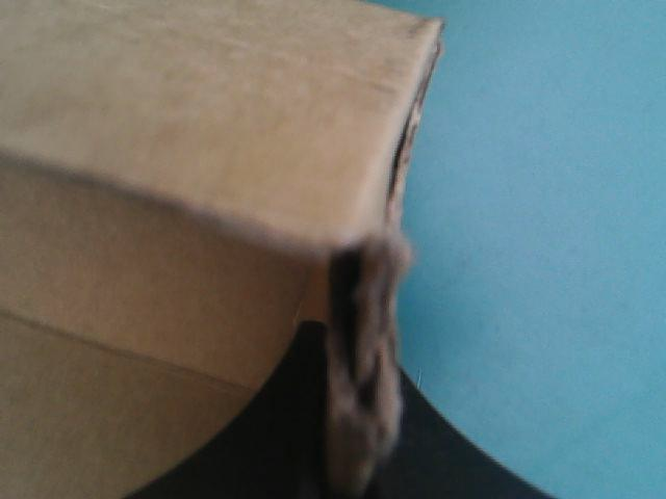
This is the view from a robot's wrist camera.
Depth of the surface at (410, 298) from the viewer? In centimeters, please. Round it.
The surface at (410, 298) sits about 23 centimeters away.
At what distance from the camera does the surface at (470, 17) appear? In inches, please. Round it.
It's about 9 inches away.
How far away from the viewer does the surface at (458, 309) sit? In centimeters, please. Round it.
It's 23 centimeters away.
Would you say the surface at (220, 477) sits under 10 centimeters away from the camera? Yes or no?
yes
